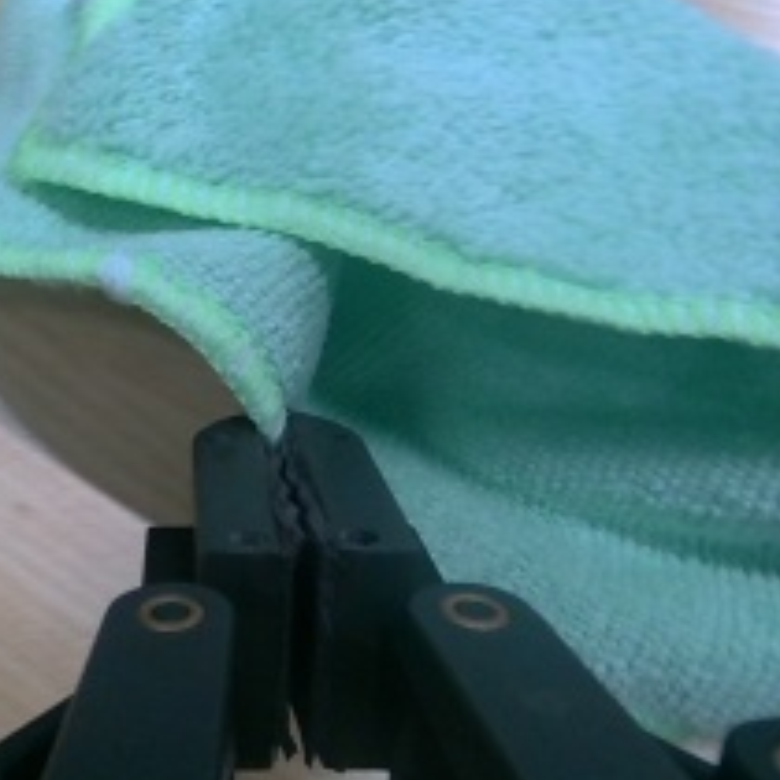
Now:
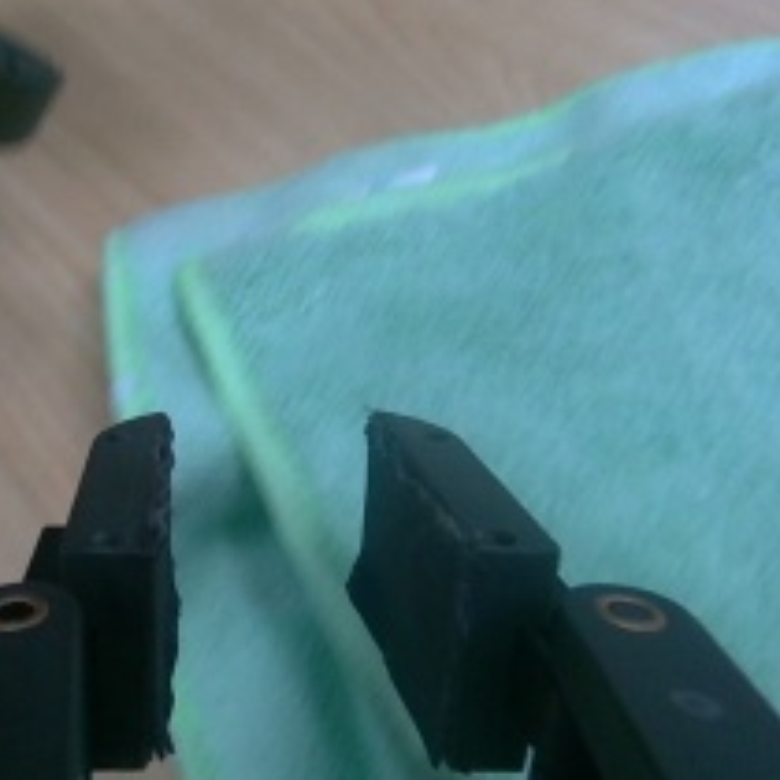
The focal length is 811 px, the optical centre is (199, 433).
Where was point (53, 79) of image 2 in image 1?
moved
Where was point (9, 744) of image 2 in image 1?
on the gripper
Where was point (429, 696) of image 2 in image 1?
on the gripper
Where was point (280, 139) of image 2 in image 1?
out of view
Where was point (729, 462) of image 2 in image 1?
out of view
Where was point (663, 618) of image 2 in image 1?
on the gripper
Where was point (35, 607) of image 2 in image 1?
on the gripper
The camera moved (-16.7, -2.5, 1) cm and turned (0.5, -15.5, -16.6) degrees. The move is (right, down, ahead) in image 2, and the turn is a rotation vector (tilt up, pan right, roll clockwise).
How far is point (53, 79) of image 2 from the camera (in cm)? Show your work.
In image 1: it moved, so can't triangulate
Estimated depth: about 16.0 cm
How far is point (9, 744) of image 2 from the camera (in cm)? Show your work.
In image 1: it moves with the camera, so can't triangulate
Estimated depth: about 5.6 cm
